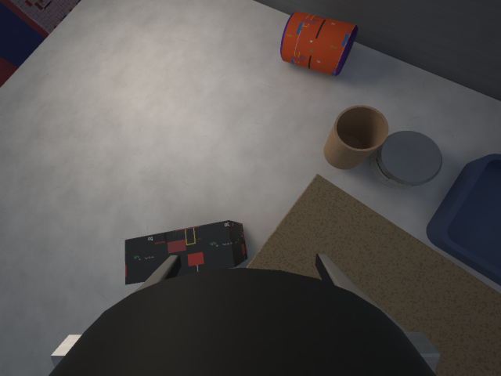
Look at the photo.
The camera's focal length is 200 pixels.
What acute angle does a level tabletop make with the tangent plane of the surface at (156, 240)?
approx. 0°
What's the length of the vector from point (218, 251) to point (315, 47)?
approx. 35 cm
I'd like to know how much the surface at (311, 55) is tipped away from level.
approx. 71°
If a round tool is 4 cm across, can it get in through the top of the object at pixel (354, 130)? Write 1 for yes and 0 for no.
1
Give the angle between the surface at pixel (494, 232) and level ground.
approx. 0°
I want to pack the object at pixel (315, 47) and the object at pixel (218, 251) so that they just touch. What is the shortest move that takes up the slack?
approx. 30 cm
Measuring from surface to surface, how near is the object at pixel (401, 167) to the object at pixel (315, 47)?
approx. 14 cm
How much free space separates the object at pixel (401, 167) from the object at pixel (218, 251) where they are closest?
approx. 23 cm
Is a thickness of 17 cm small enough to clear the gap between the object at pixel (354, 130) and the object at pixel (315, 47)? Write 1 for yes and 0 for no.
0
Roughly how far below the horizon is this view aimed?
approx. 74°
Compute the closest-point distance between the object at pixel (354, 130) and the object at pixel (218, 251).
approx. 18 cm
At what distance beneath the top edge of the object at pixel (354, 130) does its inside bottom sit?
approx. 8 cm
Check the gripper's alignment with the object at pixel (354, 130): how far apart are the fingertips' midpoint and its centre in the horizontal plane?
approx. 19 cm
